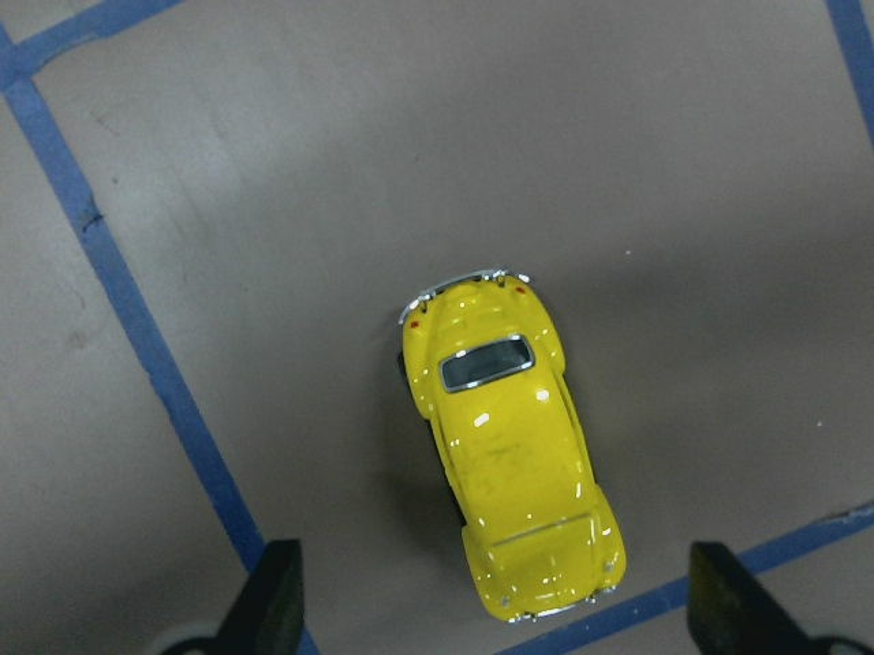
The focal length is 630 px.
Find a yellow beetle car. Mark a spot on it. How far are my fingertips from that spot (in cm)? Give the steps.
Where the fingertips would meet: at (489, 556), depth ≈ 16.0 cm
Yellow beetle car: at (481, 360), depth ≈ 17.5 cm
Ahead = object depth - fingertip depth = 17.5 - 16.0 = 1.5 cm
Right of the fingertips ≈ -0.1 cm
Down from the fingertips ≈ -4.9 cm
Total distance = sqrt(ahead^2 + right^2 + down^2) = sqrt(1.5^2 + (-0.1)^2 + (-4.9)^2) = 5.1 cm
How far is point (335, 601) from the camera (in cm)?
21.7
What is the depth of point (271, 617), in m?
0.121
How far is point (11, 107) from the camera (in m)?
0.193
